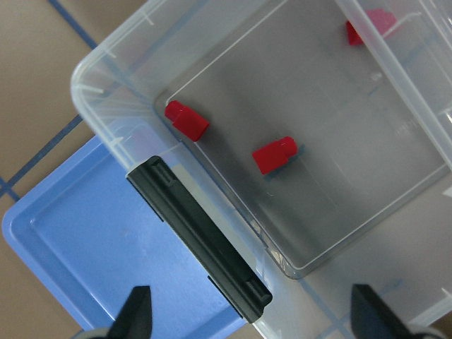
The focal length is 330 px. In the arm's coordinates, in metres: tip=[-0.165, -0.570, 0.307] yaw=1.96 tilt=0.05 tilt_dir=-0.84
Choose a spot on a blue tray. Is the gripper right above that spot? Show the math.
Blue tray: at (83, 231)
Spot straight below the gripper: (246, 185)
Gap right in the picture ~ -0.239 m
Gap up in the picture ~ -0.067 m
Picture right, in the arm's axes = (cos(yaw), sin(yaw)) = (cos(1.96), sin(1.96)) = (-0.379, 0.925)
Picture up, in the arm's axes = (-sin(yaw), cos(yaw)) = (-0.925, -0.379)
Move = gap right * picture right + gap up * picture up = -0.239 * (-0.379, 0.925) + (-0.067) * (-0.925, -0.379) = (0.153, -0.196) m
New position = tip + move = (-0.165, -0.570) + (0.153, -0.196) = (-0.012, -0.766) m
Distance to move = sqrt(0.153**2 + (-0.196)**2) = 0.249 m
Lined up (within 0.02 m)? 0.249 >= 0.02, so no
